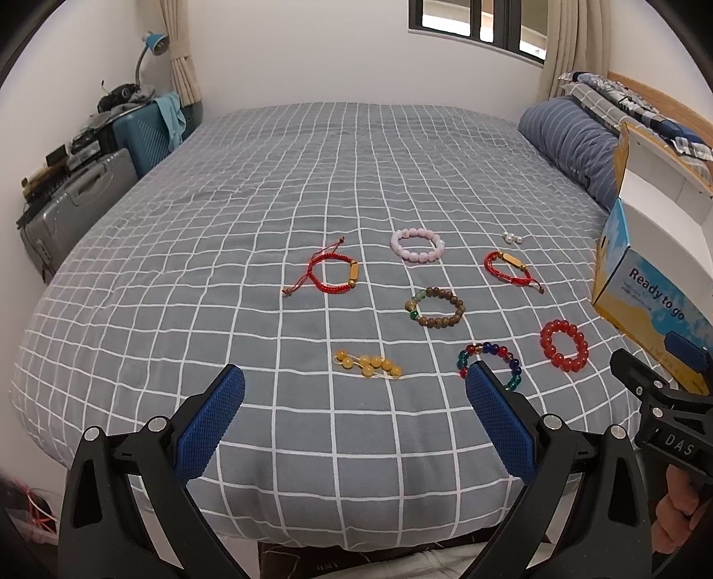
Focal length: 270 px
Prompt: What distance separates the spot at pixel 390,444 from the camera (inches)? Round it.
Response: approx. 7in

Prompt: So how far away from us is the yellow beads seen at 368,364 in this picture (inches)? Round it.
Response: approx. 9in

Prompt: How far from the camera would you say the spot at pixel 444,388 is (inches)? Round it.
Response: approx. 9in

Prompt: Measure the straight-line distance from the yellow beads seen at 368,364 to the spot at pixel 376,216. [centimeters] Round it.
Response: approx. 25cm

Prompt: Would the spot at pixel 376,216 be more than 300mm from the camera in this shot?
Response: yes

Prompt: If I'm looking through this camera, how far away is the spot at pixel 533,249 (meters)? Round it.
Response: approx. 0.37m

